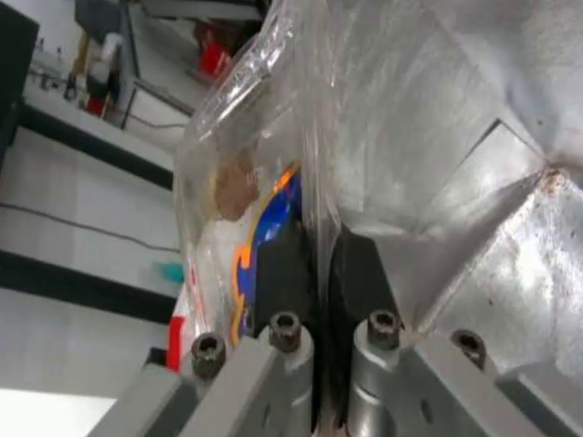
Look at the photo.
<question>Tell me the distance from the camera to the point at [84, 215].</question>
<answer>approximately 110.9 centimeters</answer>
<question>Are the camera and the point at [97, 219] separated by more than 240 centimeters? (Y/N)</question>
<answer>N</answer>
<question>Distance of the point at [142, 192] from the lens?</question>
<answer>approximately 137.1 centimeters</answer>
